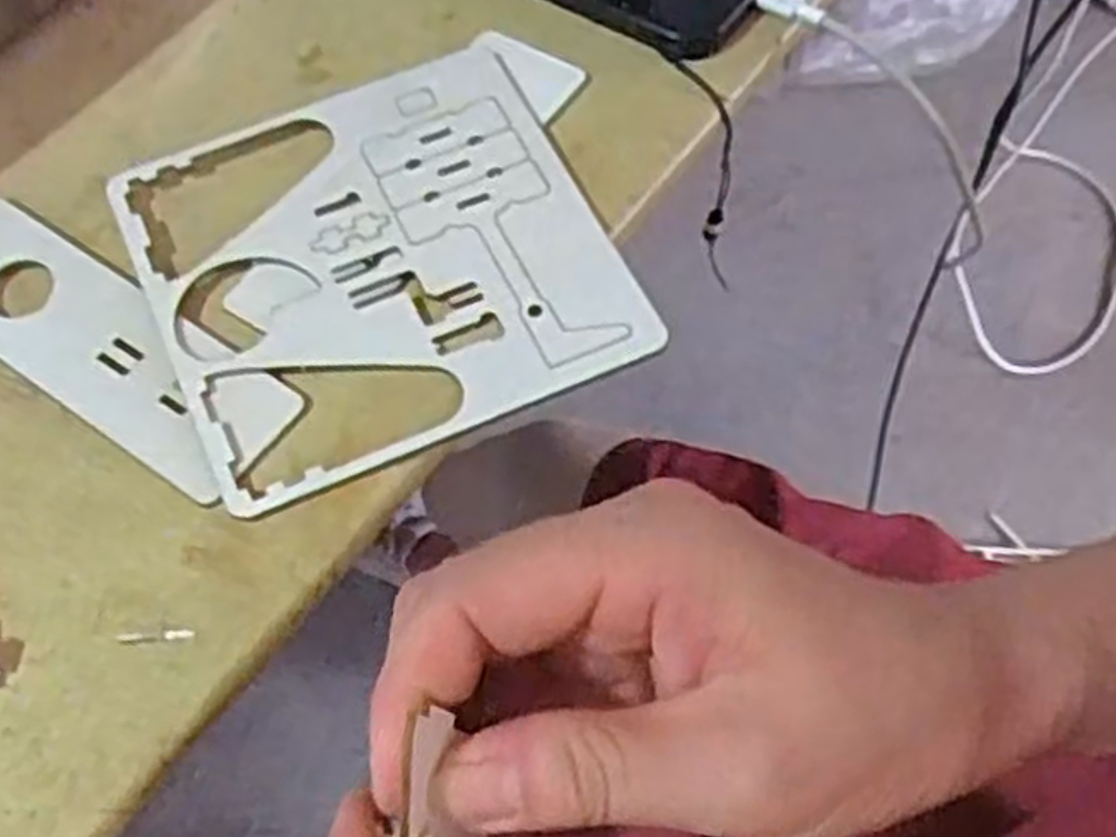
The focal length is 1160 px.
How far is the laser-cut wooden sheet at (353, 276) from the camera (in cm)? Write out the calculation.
Opposite edges: (167, 360), (588, 202)
Actual span ≈ 14.5 cm
Apparent span = √((588 − 167)² + (360 − 202)²) = 450 px
Depth = focal length × actual span ÷ apparent span = 1160 × 14.5 ÷ 450 = 37.4 cm
